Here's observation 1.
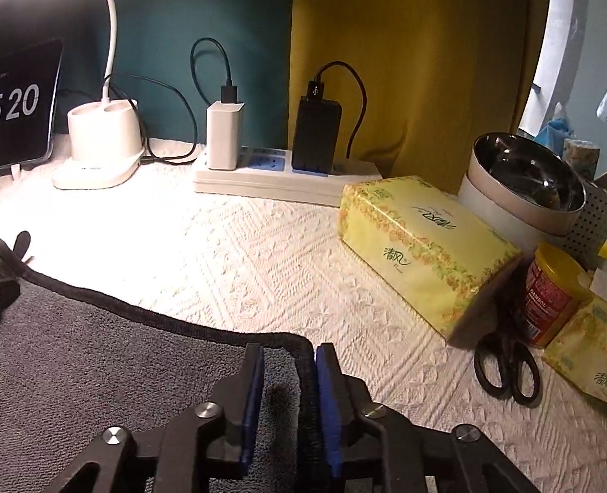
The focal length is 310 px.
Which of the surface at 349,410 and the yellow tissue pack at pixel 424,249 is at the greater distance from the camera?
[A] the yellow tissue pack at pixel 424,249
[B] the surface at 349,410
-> A
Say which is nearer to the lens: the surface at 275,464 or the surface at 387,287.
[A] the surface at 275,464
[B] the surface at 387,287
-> A
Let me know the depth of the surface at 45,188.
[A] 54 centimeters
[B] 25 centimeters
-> B
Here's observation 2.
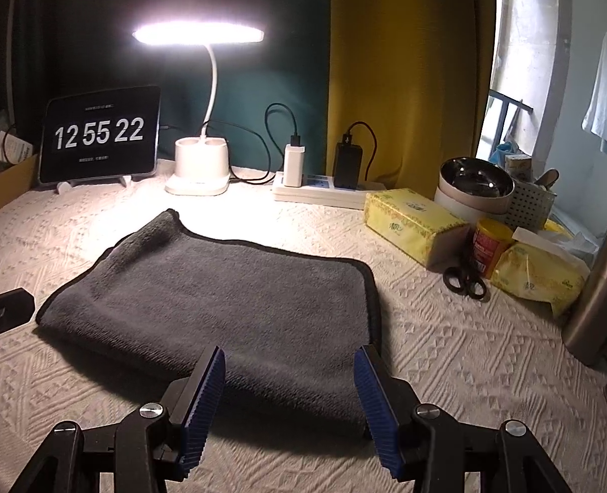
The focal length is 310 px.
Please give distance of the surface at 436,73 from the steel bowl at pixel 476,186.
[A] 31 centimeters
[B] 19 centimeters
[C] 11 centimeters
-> B
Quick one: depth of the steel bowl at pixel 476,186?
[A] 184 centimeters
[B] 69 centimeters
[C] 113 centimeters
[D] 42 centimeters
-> D
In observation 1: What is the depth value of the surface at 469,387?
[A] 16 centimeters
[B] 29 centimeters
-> A
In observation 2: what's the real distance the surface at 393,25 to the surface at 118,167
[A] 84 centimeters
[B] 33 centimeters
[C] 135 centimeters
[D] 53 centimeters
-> D
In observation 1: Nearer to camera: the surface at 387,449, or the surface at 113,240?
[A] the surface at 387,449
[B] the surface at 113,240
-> A
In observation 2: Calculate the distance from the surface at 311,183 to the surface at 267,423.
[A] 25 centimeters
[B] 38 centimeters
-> B
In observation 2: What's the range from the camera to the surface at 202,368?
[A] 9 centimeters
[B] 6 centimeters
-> A
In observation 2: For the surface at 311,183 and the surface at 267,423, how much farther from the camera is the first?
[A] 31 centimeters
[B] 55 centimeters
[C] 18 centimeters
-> A
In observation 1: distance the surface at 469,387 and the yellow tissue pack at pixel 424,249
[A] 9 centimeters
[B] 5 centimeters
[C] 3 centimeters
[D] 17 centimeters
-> A
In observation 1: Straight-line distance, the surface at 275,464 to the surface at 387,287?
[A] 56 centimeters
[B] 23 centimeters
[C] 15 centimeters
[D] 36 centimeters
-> C
